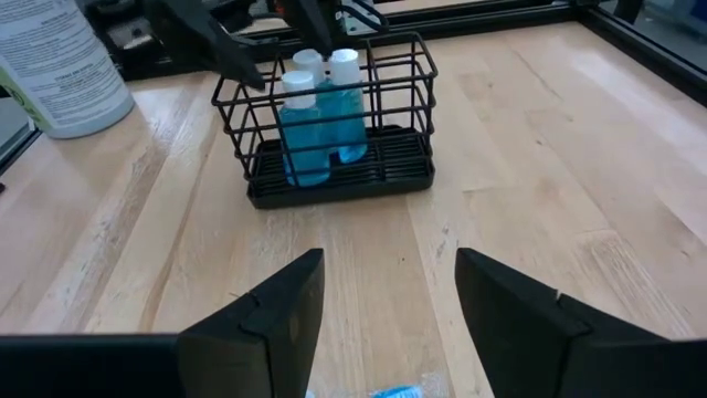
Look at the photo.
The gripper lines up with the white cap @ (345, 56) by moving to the left.
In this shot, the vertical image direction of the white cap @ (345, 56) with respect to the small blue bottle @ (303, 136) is up.
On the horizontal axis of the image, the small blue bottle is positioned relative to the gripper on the left.
